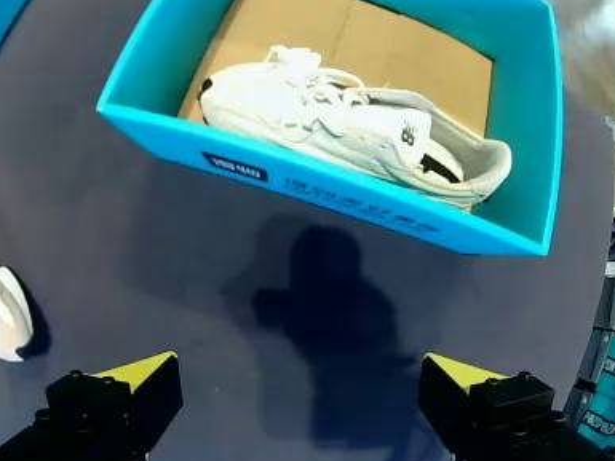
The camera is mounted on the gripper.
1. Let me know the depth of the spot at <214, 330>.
335 millimetres.
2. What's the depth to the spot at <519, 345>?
369 millimetres.
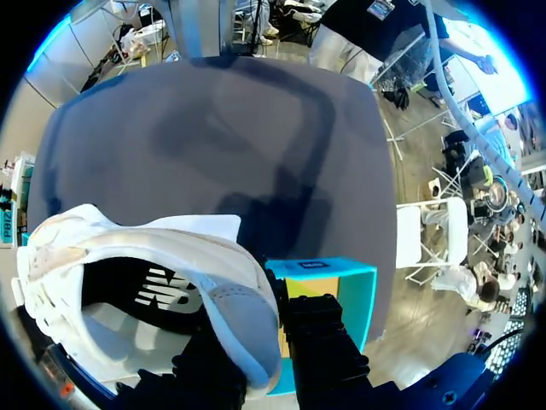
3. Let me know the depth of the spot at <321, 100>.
476 millimetres.
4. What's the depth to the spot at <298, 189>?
431 millimetres.
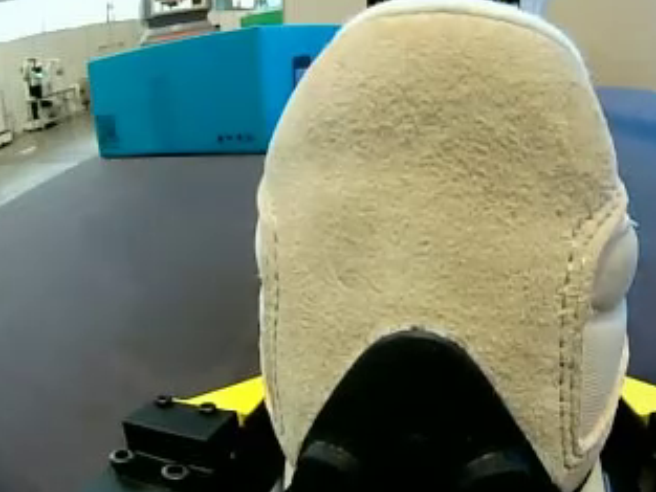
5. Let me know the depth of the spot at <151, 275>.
264 millimetres.
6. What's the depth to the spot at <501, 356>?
70 millimetres.
